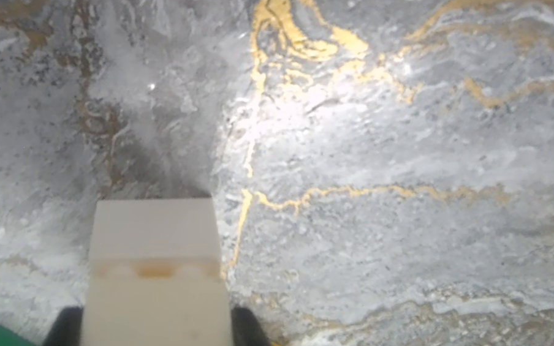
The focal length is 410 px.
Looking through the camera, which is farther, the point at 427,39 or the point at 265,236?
the point at 265,236

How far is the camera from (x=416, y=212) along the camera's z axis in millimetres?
132

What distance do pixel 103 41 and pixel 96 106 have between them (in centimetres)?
1.5

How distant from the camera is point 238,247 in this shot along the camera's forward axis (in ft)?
0.414

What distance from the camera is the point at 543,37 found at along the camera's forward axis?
0.354 ft

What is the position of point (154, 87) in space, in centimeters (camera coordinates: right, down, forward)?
(-2.8, -1.8, 9.1)

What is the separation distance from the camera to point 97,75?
8.5 cm

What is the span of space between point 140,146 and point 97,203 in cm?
2.1

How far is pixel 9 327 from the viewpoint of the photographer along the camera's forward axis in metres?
0.125

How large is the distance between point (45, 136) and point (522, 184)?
126mm

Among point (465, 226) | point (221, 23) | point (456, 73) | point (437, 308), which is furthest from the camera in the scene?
point (437, 308)

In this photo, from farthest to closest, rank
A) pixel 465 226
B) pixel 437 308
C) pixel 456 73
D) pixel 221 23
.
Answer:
1. pixel 437 308
2. pixel 465 226
3. pixel 456 73
4. pixel 221 23

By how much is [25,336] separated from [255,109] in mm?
106

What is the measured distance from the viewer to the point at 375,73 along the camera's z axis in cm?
10.3

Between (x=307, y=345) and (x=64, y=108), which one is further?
(x=307, y=345)

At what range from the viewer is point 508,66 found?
0.111 m

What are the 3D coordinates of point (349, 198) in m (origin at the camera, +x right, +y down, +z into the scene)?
(0.017, 0.006, 0.124)

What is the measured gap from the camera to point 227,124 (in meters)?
0.102

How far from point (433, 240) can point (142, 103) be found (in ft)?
0.307

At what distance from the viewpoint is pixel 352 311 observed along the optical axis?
15.3cm

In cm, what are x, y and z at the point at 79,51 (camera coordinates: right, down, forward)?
(-4.3, -2.5, 8.1)

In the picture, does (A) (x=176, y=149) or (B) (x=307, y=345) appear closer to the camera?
(A) (x=176, y=149)

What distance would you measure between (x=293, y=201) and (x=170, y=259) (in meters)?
0.038
